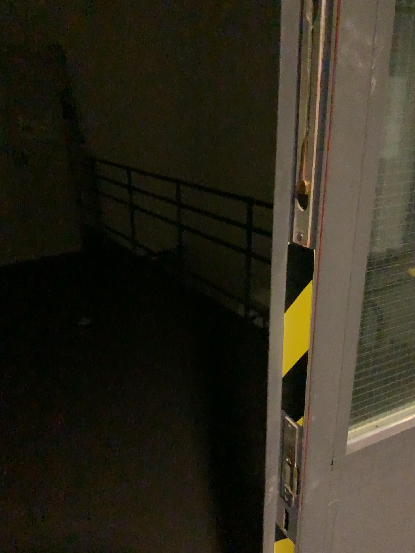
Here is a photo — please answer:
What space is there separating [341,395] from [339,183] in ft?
0.87

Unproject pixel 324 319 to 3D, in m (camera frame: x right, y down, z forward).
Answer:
(0.14, 0.06, 0.54)

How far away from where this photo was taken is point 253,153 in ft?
15.3

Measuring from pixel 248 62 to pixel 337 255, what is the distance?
14.5 ft

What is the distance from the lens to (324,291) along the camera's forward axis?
1.75 feet

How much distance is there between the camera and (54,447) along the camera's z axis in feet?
6.90

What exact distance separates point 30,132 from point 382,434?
4449 millimetres

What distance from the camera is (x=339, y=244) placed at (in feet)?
1.69

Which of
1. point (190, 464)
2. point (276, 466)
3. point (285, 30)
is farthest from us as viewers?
point (190, 464)

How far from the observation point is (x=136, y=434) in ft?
7.15

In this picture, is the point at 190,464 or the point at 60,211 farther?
the point at 60,211

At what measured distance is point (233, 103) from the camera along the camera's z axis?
15.6 feet

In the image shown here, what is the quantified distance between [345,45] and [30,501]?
198 cm

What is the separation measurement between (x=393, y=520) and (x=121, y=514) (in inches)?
51.2

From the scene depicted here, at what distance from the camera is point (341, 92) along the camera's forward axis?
45cm

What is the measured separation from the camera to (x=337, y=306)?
532mm

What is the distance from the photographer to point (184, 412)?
2326mm

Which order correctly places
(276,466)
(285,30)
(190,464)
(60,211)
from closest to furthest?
(285,30), (276,466), (190,464), (60,211)

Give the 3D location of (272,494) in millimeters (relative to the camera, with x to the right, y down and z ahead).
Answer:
(94, 322, 661)

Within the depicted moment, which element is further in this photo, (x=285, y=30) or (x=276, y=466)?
(x=276, y=466)

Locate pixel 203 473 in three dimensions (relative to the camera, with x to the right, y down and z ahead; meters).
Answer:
(-0.01, 0.86, 1.95)

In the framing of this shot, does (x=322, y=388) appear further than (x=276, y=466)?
No

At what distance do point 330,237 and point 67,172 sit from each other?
14.7ft
